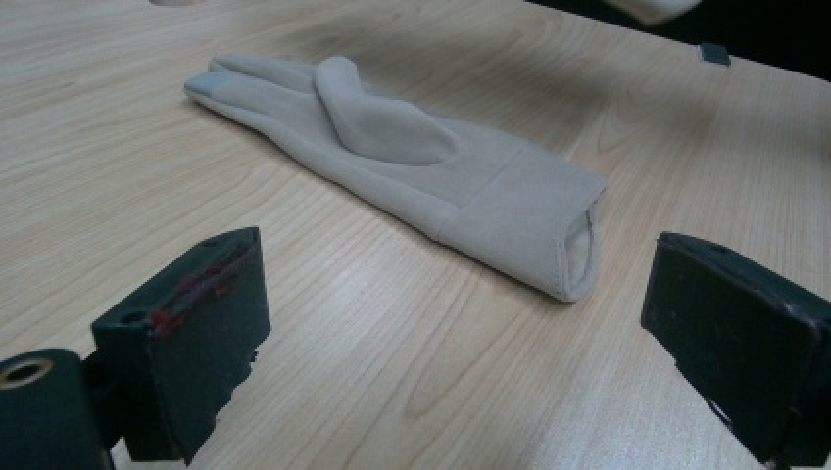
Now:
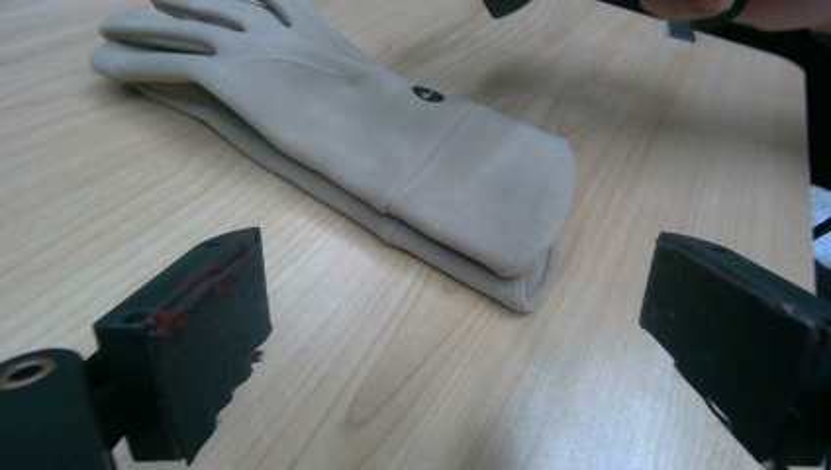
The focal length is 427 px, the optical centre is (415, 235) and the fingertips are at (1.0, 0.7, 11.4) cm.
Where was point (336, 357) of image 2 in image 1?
[395, 349]
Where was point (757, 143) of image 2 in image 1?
[801, 159]
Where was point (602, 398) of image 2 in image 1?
[658, 399]
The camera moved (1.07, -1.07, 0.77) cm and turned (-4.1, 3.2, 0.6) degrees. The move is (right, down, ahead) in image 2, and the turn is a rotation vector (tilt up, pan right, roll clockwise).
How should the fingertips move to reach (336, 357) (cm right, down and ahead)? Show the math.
In image 1: (395, 349)
Lens distortion: small
Without the rotation = (395, 349) rotated by (4.1, -3.2, -0.6) degrees = (373, 318)
Parallax in y = 318 − 357 = -39 px
Pixels from centre = 318 − 235 = 83 px
Depth = (focal length × move down − pixels from centre × move ahead) ÷ parallax = (427 × (-1.07) − 83 × 0.77) ÷ (-39) = (-456.89 − 63.91) ÷ (-39) = -520.8 ÷ (-39) = 13.4 cm
Right of the camera = (x − centre x) × depth ÷ focal length = (336 − 415) × 13.4 ÷ 427 = -2.5 cm
Down from the camera = (y − centre y) × depth ÷ focal length = (357 − 235) × 13.4 ÷ 427 = 3.8 cm
From the fingertips = (right, down, depth) − fingertips = (-2.5, 3.8, 13.4) − (1.0, 0.7, 11.4) = (-3.5, 3.1, 2.0) cm
Between the fingers? no
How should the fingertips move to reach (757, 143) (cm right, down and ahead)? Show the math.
In image 1: (801, 159)
Lens distortion: small
Without the rotation = (801, 159) rotated by (4.1, -3.2, -0.6) degrees = (764, 128)
Parallax in y = 128 − 143 = -15 px
Pixels from centre = 128 − 235 = -107 px
Depth = (focal length × move down − pixels from centre × move ahead) ÷ parallax = (427 × (-1.07) − (-107) × 0.77) ÷ (-15) = (-456.89 − (-82.39)) ÷ (-15) = -374.5 ÷ (-15) = 25.0 cm
Right of the camera ≈ 20.3 cm
Down from the camera ≈ -5.4 cm
From the fingertips = (right, down, depth) − fingertips = (20.3, -5.4, 25.0) − (1.0, 0.7, 11.4) = (19.3, -6.1, 13.6) cm
Between the fingers? no
